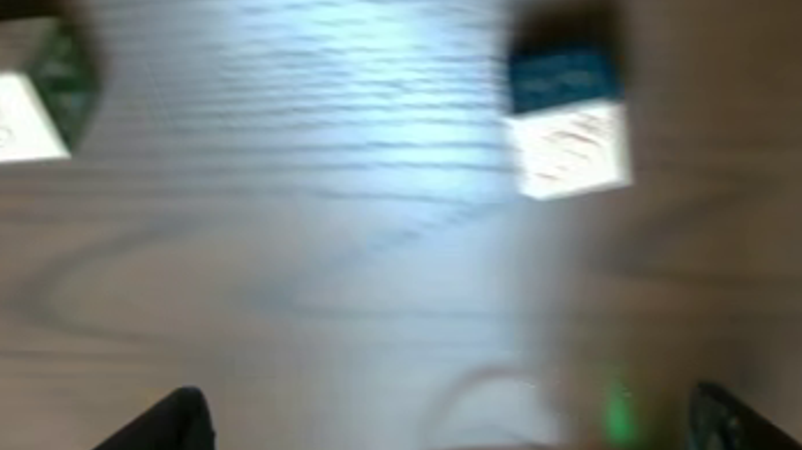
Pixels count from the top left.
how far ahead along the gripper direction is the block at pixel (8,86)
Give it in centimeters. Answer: Still 11.3 cm.
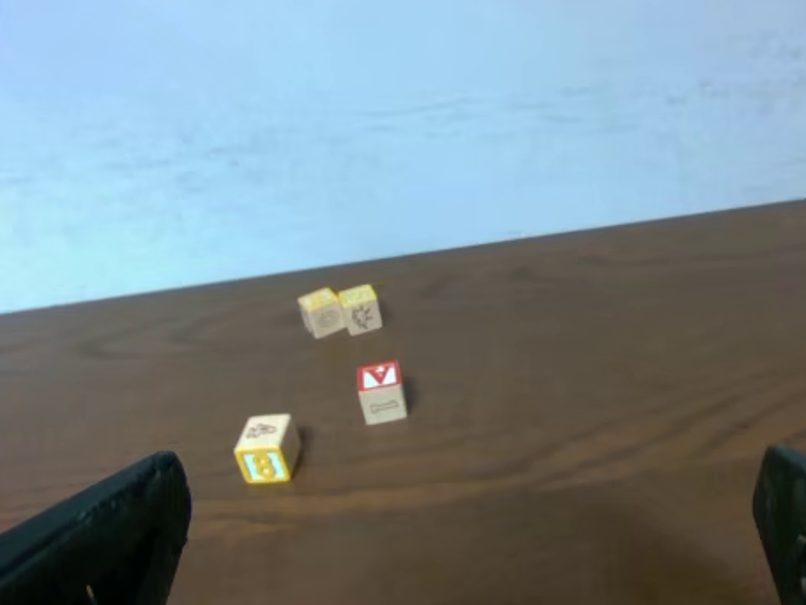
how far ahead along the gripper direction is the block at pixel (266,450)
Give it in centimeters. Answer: Still 20.8 cm.
